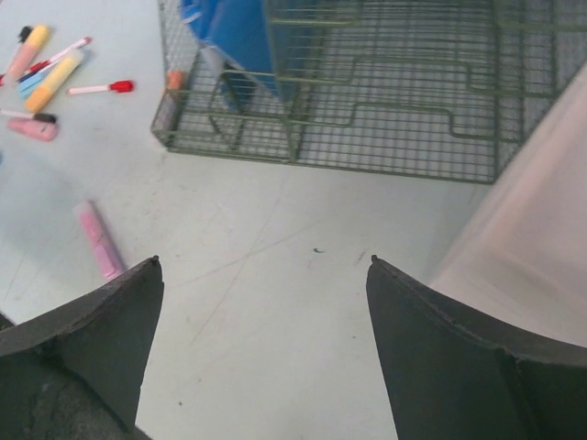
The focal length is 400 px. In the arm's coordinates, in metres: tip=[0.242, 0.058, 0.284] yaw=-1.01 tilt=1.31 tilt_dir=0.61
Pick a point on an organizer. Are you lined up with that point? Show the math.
Organizer: pixel (420, 82)
Going straight down, the gripper lands at: (313, 345)
Error right in the picture ≈ 0.150 m
Error up in the picture ≈ 0.312 m
Picture right, in the arm's axes = (cos(yaw), sin(yaw)) = (cos(-1.01), sin(-1.01)) = (0.532, -0.847)
Picture up, in the arm's axes = (-sin(yaw), cos(yaw)) = (0.847, 0.532)
Move = error right × picture right + error up × picture up = 0.150 × (0.532, -0.847) + 0.312 × (0.847, 0.532) = (0.344, 0.039) m
New position = tip + move = (0.242, 0.058) + (0.344, 0.039) = (0.586, 0.097) m
Length of the move = √(0.344² + 0.039²) = 0.346 m
Lined up (within 0.02 m)? 0.346 ≥ 0.02, so no
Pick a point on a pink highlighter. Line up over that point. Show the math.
Pink highlighter: pixel (106, 257)
Going straight down, the gripper lands at: (313, 345)
Error right in the picture ≈ -0.234 m
Error up in the picture ≈ 0.101 m
Picture right, in the arm's axes = (cos(yaw), sin(yaw)) = (cos(-1.01), sin(-1.01)) = (0.532, -0.847)
Picture up, in the arm's axes = (-sin(yaw), cos(yaw)) = (0.847, 0.532)
Move = error right × picture right + error up × picture up = -0.234 × (0.532, -0.847) + 0.101 × (0.847, 0.532) = (-0.039, 0.252) m
New position = tip + move = (0.242, 0.058) + (-0.039, 0.252) = (0.203, 0.310) m
Length of the move = √((-0.039)² + 0.252²) = 0.255 m
Lined up before the move (within 0.02 m)? 0.255 ≥ 0.02, so no
